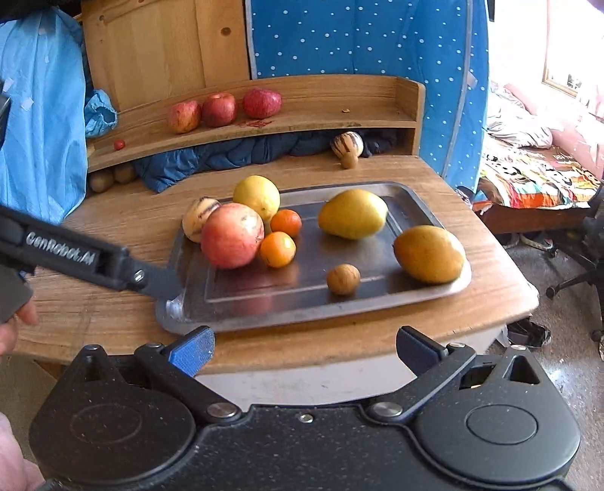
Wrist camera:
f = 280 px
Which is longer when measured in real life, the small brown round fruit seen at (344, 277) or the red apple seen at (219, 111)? The red apple
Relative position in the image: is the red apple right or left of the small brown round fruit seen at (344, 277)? Left
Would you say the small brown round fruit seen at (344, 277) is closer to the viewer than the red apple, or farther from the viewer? Closer
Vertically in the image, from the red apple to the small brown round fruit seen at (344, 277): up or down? Down
